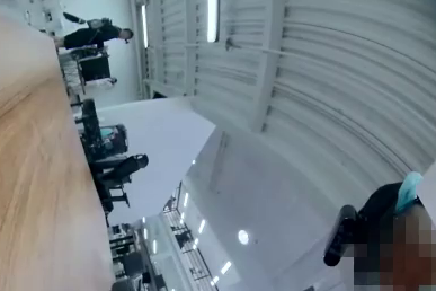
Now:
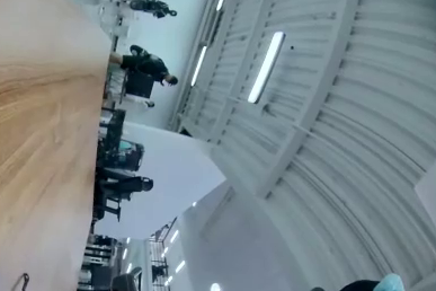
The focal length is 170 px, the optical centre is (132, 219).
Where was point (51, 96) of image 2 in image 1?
[22, 118]
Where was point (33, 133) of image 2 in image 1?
[22, 163]
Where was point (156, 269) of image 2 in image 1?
[179, 236]
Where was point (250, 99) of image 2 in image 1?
[210, 39]
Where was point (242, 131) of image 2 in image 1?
[214, 73]
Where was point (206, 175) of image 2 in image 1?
[196, 129]
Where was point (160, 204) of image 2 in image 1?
[162, 175]
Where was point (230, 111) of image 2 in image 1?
[194, 58]
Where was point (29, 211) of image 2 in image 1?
[51, 238]
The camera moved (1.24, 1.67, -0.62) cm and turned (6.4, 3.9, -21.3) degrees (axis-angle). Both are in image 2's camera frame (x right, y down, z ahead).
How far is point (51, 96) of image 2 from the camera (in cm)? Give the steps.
Match in image 1: (22, 118)
Lens distortion: too large to triangulate
Estimated depth ≈ 20.8 cm
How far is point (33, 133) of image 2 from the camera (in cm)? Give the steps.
Match in image 1: (22, 163)
Lens distortion: too large to triangulate
Estimated depth ≈ 19.1 cm
